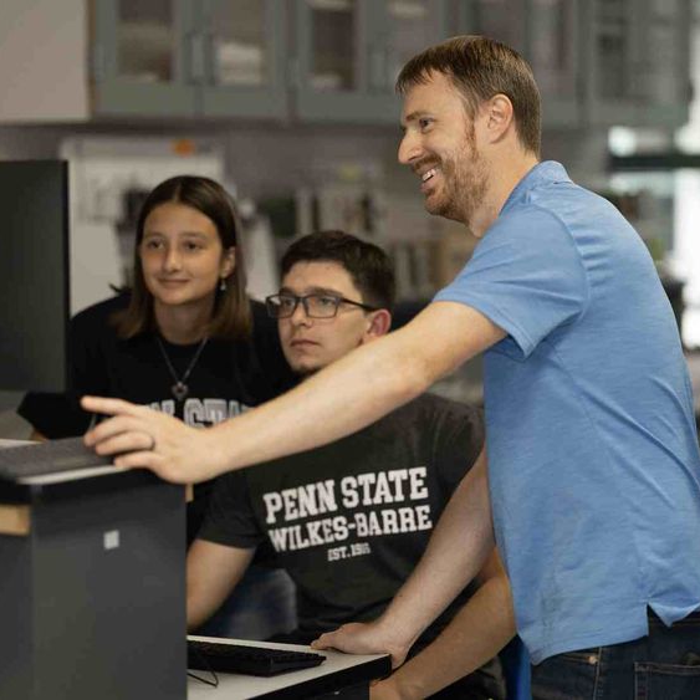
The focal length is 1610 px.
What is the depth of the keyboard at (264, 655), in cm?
226.2
